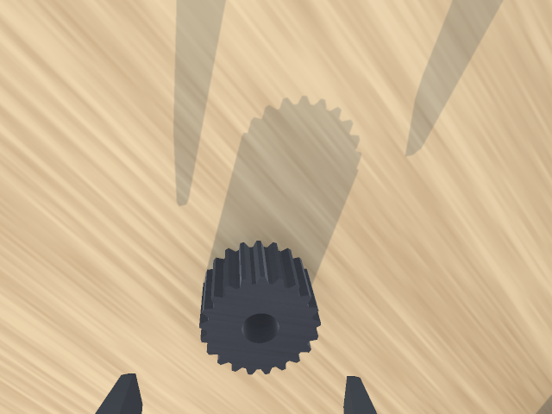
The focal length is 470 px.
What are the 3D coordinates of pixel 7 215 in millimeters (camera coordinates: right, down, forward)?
(-71, 2, 124)

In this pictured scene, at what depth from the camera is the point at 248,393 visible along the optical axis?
0.517ft

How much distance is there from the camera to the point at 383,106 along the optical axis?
12.1 centimetres

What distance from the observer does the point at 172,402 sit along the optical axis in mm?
156

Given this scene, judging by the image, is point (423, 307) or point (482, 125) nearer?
point (482, 125)

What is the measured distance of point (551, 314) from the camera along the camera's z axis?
155 millimetres

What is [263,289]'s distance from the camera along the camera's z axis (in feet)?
0.387

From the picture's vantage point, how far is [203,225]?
0.427ft

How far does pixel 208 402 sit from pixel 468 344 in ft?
0.294

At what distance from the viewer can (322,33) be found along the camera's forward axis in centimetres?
11.2

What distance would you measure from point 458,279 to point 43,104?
0.126 metres

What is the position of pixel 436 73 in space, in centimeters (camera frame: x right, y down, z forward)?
(4.1, -3.4, 11.8)

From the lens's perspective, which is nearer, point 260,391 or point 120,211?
point 120,211

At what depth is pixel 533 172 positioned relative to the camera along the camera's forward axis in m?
0.132

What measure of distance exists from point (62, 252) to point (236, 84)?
0.220ft

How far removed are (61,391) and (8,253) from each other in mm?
51
